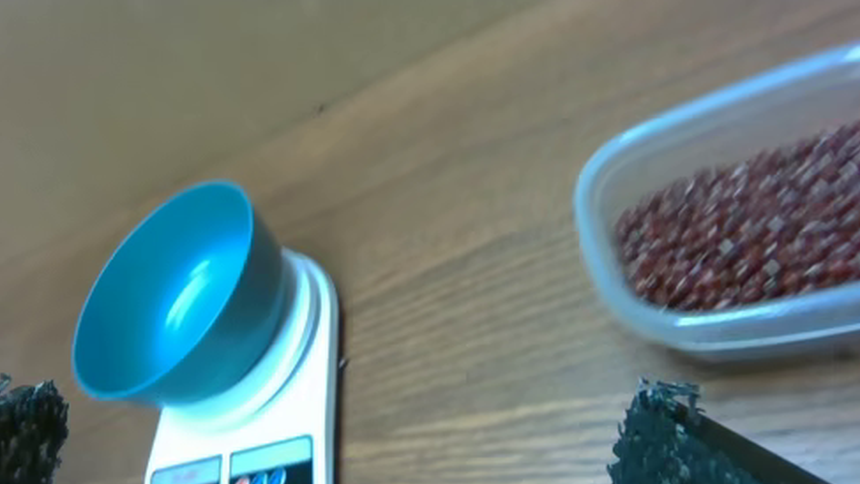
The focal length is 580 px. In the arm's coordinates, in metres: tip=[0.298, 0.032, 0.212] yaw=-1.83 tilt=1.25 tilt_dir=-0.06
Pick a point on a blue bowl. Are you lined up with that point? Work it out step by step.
Blue bowl: pixel (182, 310)
Going straight down, the gripper lands: below the picture
Error right in the picture ≈ -0.268 m
Error up in the picture ≈ 0.218 m
Picture right, in the arm's axes = (cos(yaw), sin(yaw)) = (cos(-1.83), sin(-1.83)) = (-0.256, -0.967)
Picture up, in the arm's axes = (-sin(yaw), cos(yaw)) = (0.967, -0.256)
Move = error right × picture right + error up × picture up = -0.268 × (-0.256, -0.967) + 0.218 × (0.967, -0.256) = (0.279, 0.203) m
Goal = tip + move = (0.298, 0.032) + (0.279, 0.203) = (0.577, 0.235) m
Length of the move = √(0.279² + 0.203²) = 0.345 m
Lined up (within 0.02 m)? 0.345 ≥ 0.02, so no
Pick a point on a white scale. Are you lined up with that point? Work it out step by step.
White scale: pixel (241, 458)
Going straight down, the gripper lands: below the picture
Error right in the picture ≈ -0.208 m
Error up in the picture ≈ 0.098 m
Picture right, in the arm's axes = (cos(yaw), sin(yaw)) = (cos(-1.83), sin(-1.83)) = (-0.256, -0.967)
Picture up, in the arm's axes = (-sin(yaw), cos(yaw)) = (0.967, -0.256)
Move = error right × picture right + error up × picture up = -0.208 × (-0.256, -0.967) + 0.098 × (0.967, -0.256) = (0.148, 0.176) m
Goal = tip + move = (0.298, 0.032) + (0.148, 0.176) = (0.446, 0.208) m
Length of the move = √(0.148² + 0.176²) = 0.230 m
Lined up (within 0.02 m)? 0.230 ≥ 0.02, so no
